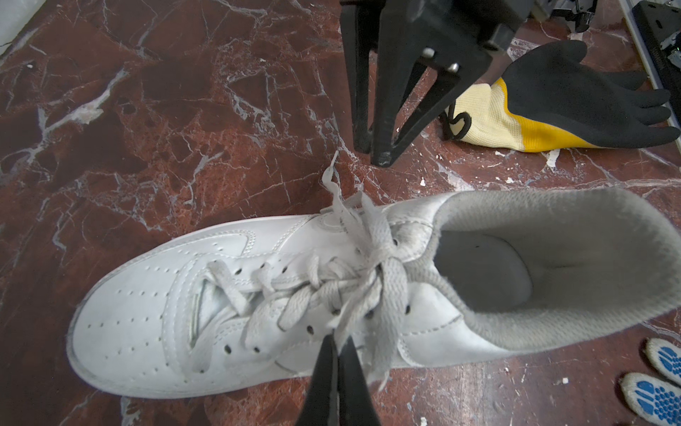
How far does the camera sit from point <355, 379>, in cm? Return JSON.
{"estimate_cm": 7.0}
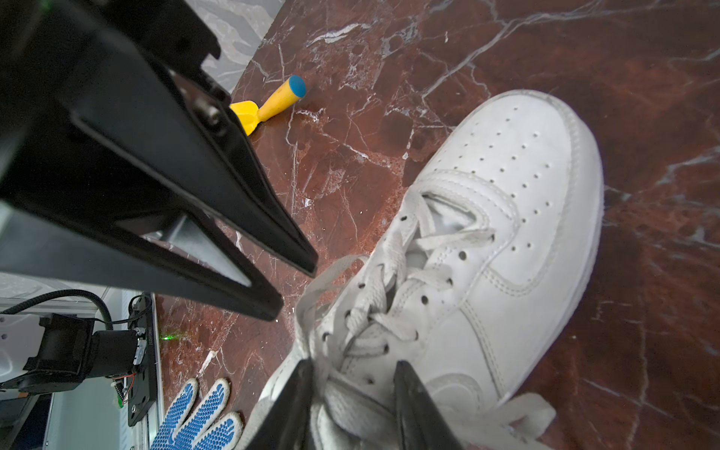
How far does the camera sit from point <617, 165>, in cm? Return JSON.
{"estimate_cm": 14.2}
